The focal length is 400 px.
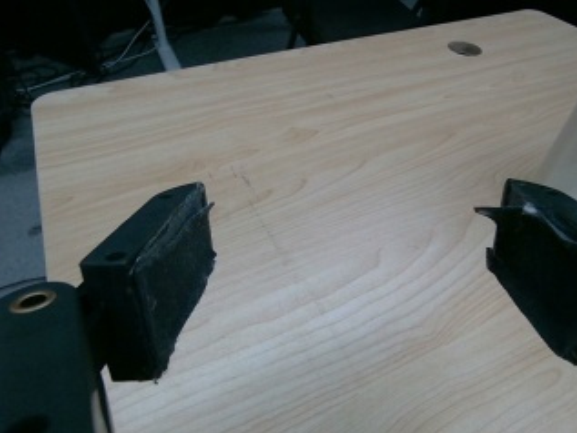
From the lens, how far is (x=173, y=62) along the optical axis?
6.062 ft

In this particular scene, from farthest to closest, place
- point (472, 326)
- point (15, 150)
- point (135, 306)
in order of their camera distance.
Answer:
point (15, 150), point (472, 326), point (135, 306)

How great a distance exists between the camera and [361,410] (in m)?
0.222

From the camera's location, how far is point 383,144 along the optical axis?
0.393 meters

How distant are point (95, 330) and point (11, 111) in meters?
1.698

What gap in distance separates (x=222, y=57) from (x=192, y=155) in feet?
5.720

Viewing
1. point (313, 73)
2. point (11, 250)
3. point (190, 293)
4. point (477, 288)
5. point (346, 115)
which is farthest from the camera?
point (11, 250)

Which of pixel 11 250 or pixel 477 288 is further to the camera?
pixel 11 250

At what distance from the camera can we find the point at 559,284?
0.247 feet

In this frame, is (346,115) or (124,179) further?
(346,115)

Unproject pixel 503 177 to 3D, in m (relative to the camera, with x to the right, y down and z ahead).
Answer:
(0.205, -0.037, 0.358)

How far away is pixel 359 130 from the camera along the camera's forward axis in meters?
0.409

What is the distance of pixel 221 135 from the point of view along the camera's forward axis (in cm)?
40.1

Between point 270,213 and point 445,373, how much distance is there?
0.176m

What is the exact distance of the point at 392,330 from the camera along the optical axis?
0.255 meters

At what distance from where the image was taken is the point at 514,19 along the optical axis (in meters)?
0.644

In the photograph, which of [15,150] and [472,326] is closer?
[472,326]

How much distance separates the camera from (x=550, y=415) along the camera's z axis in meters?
0.215

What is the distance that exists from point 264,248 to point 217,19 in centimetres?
227.6

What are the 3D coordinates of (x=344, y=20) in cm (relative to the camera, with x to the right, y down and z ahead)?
(17.2, -58.8, 117.3)

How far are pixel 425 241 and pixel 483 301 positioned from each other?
0.063 metres

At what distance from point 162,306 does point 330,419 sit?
176mm

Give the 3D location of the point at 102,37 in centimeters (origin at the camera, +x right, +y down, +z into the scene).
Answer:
(-87.4, -85.2, 196.3)
